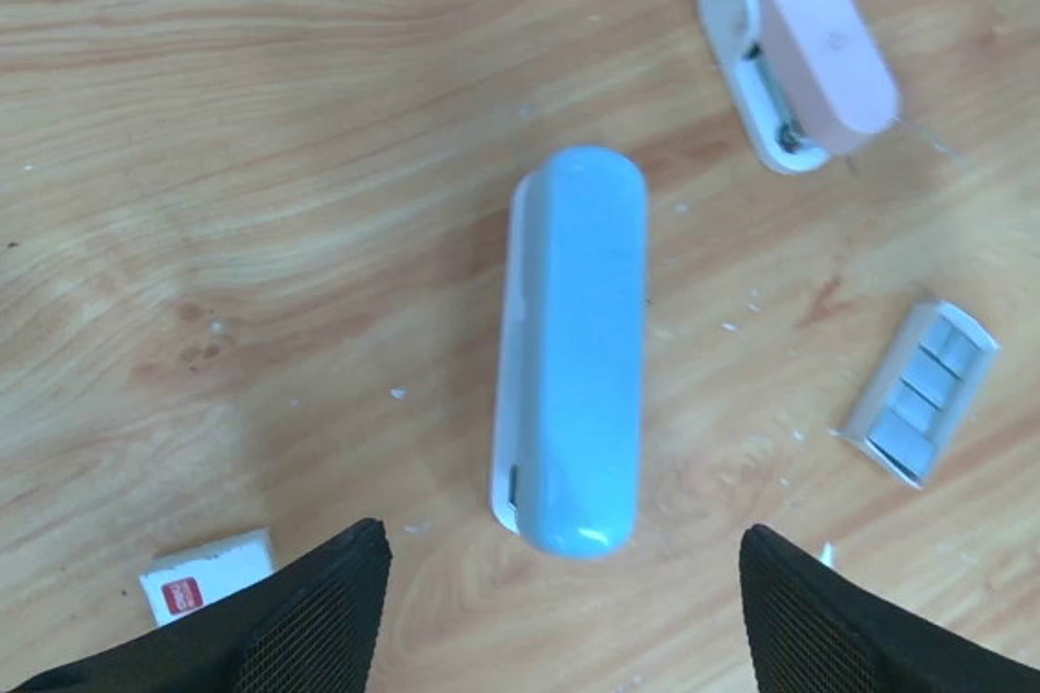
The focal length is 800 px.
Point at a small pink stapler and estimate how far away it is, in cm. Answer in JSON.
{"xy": [795, 50], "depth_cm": 21.6}
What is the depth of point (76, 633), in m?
0.210
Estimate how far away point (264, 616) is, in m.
0.094
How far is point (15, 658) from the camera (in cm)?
20.6
